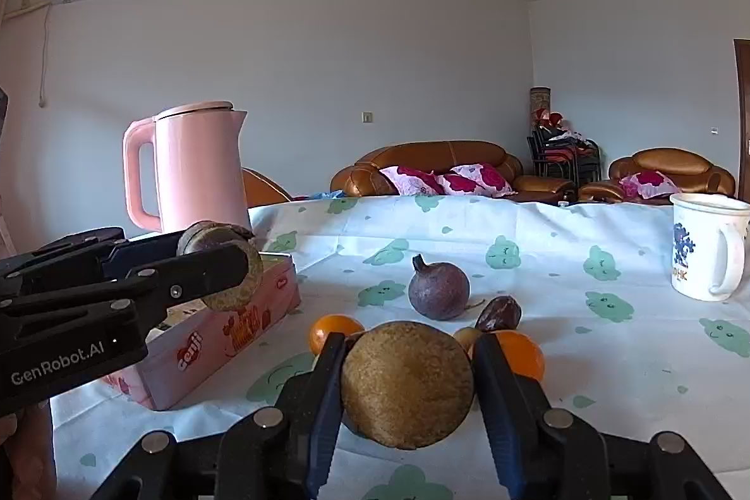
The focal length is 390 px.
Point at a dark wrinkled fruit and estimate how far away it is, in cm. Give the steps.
Pixel: (438, 288)
Opposite edges: (410, 282), (467, 298)
Size in the image = sqrt((467 - 410)^2 + (298 - 282)^2) = 59 px
Physical size: about 4.9 cm
Depth = focal length * physical size / size in the image = 390 * 4.9 / 59 = 32.4 cm
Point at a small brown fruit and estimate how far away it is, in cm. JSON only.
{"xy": [406, 377], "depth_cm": 9.6}
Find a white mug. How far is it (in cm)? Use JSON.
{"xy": [708, 222], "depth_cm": 28.6}
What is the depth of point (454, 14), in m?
3.524
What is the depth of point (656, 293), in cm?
33.6
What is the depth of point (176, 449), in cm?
6.5
